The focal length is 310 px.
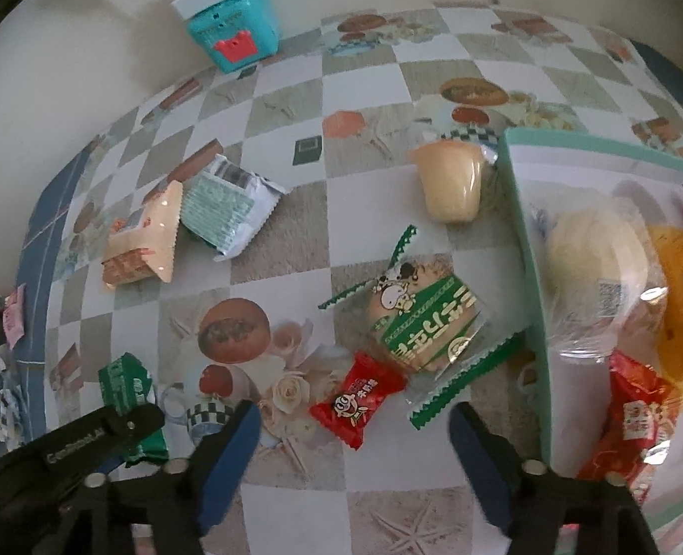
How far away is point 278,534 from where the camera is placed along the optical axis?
0.130m

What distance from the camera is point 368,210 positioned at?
0.178 m

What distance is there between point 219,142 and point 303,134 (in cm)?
8.2

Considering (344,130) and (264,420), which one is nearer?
(264,420)

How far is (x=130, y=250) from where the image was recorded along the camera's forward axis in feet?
0.567

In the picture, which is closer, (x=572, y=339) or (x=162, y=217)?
(x=572, y=339)

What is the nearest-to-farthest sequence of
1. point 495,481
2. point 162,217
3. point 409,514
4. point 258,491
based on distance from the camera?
point 495,481, point 409,514, point 258,491, point 162,217

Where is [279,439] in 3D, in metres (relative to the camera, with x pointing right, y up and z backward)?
(-0.035, -0.087, -0.149)

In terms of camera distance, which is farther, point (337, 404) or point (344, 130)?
point (344, 130)

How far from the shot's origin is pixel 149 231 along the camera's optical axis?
171 millimetres

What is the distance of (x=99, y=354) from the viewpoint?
8.13 inches

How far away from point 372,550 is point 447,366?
112 mm

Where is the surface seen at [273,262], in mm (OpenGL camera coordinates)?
(-41, 10, -183)

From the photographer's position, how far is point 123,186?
0.267 m

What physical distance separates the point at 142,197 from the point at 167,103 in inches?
6.28

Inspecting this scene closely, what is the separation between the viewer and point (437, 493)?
12.1 cm

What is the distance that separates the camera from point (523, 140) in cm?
14.3

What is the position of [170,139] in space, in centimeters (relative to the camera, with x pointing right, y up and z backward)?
(-17.9, 15.2, -26.7)

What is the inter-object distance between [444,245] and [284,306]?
0.095 m

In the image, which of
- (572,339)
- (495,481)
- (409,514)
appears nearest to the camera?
(495,481)

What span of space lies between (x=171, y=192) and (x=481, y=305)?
19.8 centimetres

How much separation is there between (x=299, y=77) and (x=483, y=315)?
0.840ft

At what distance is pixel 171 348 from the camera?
0.185 meters
